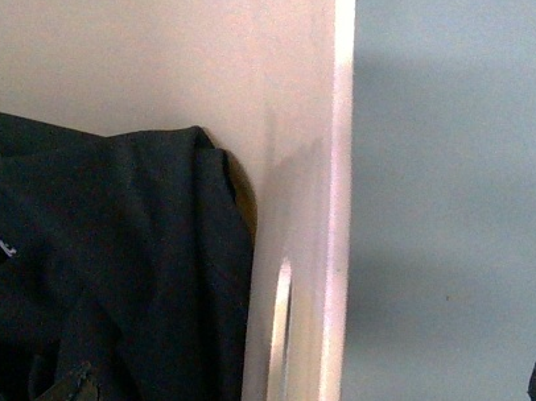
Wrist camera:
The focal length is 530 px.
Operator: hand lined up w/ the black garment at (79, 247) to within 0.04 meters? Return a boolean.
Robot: False
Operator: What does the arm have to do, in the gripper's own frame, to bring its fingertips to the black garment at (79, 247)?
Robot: Left 0.081 meters, down 0.035 meters, forward 0.111 meters
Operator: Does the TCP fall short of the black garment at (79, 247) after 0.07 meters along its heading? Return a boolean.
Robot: True
